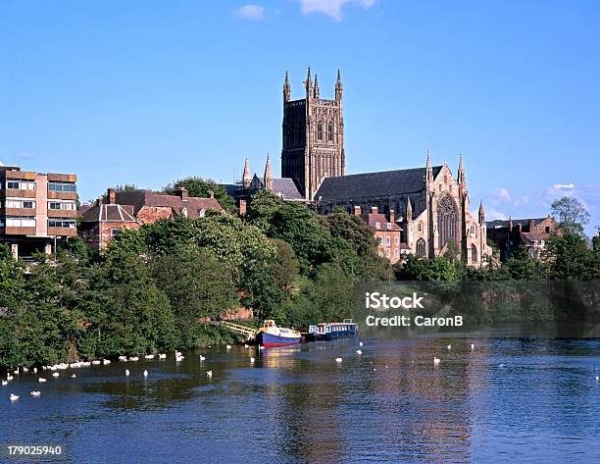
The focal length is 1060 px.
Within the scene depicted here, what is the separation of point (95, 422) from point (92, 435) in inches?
147

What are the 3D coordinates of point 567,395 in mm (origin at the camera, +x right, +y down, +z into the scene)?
(19522, 11964, 77688)

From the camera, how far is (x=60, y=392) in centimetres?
7669

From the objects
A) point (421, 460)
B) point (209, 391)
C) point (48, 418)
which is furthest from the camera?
point (209, 391)

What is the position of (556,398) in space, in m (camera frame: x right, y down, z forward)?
(18.40, 11.96, 76.31)

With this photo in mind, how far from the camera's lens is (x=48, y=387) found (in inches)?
3098

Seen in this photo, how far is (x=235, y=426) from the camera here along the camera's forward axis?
216 ft

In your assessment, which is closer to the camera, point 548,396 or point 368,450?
point 368,450

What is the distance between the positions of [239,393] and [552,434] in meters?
24.8

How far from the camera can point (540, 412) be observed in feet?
231

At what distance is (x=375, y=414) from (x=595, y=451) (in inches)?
631

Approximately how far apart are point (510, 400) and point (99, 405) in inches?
1131

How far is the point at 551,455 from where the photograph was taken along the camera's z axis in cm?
5775

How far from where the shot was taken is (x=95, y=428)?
2557 inches

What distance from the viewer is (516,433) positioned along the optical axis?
63.5 metres

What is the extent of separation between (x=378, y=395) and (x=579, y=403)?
14.3 metres

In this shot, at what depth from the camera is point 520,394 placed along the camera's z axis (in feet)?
256

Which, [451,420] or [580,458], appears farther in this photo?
[451,420]

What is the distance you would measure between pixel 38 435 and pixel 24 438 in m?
1.26

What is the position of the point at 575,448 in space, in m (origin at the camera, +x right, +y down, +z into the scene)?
(15.41, 12.10, 59.38)

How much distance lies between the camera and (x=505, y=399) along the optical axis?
7588cm

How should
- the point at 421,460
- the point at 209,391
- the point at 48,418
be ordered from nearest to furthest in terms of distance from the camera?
the point at 421,460, the point at 48,418, the point at 209,391

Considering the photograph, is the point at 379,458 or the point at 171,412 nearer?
the point at 379,458
